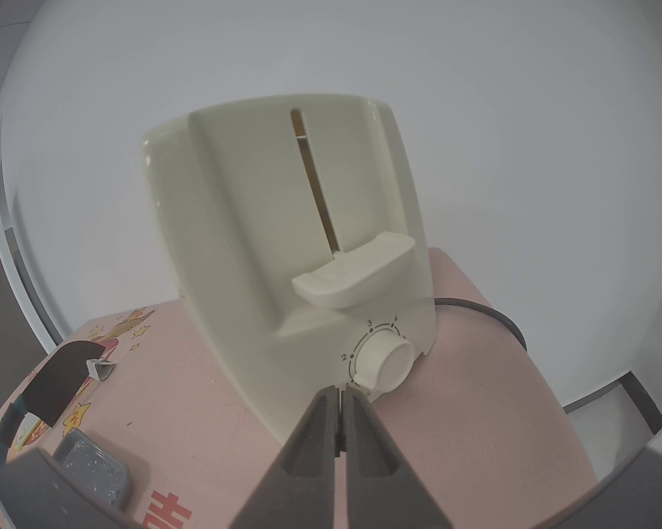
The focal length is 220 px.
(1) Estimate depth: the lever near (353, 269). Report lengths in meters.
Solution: About 0.073 m.
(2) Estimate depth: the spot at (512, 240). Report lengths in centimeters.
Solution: About 28.2 cm.
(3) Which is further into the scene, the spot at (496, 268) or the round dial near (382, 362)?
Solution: The spot at (496, 268).
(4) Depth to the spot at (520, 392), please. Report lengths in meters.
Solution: About 0.085 m.
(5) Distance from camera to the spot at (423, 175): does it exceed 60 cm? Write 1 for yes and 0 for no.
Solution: 0
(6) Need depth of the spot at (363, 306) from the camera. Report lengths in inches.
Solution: About 3.6 in.
